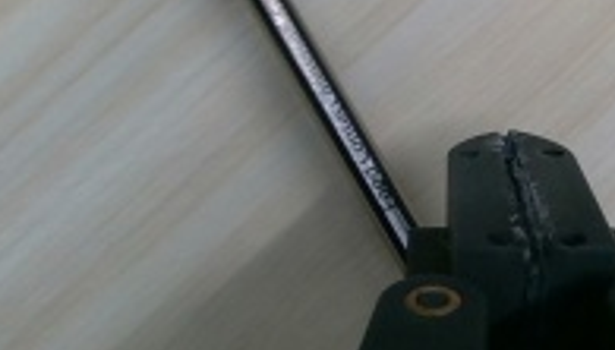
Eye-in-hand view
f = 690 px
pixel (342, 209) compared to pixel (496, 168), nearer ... pixel (496, 168)
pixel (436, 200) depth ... 12.2cm
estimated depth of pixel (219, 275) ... 12.2cm
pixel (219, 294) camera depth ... 12.1cm
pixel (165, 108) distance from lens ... 12.7cm
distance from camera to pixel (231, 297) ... 12.1cm
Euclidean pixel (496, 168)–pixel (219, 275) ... 5.4cm
